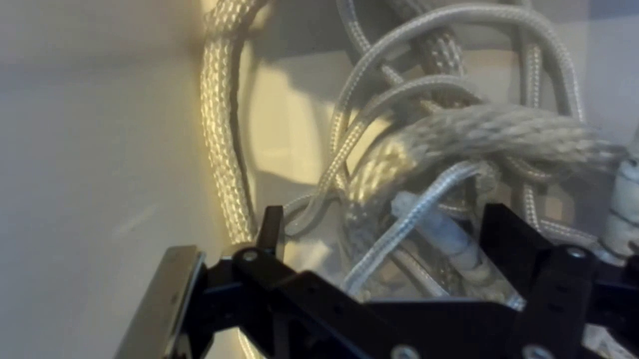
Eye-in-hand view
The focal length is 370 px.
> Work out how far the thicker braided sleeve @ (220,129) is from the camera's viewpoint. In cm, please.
17.5
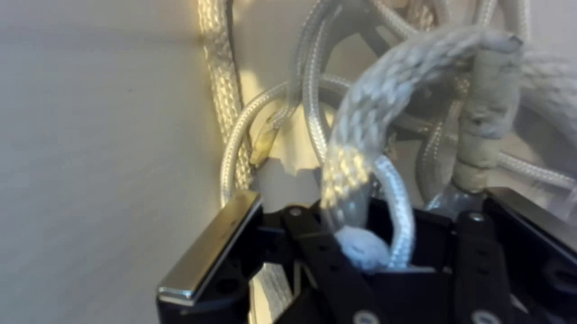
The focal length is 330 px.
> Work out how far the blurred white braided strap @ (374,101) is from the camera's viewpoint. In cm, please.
12.0
